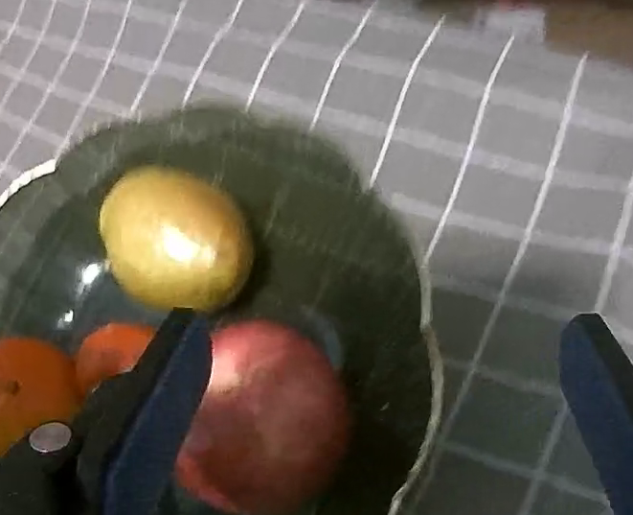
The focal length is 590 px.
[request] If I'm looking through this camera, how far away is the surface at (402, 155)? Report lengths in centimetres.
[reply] The surface at (402, 155) sits about 28.5 cm away.
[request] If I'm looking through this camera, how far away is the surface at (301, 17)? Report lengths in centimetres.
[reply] The surface at (301, 17) sits about 32.4 cm away.
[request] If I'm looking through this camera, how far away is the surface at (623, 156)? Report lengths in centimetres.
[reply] The surface at (623, 156) sits about 24.3 cm away.
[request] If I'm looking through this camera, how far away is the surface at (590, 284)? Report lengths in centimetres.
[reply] The surface at (590, 284) sits about 22.5 cm away.
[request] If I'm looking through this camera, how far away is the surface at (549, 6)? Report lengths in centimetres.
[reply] The surface at (549, 6) sits about 58.4 cm away.
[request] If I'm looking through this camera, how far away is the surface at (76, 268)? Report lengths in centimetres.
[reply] The surface at (76, 268) sits about 30.5 cm away.
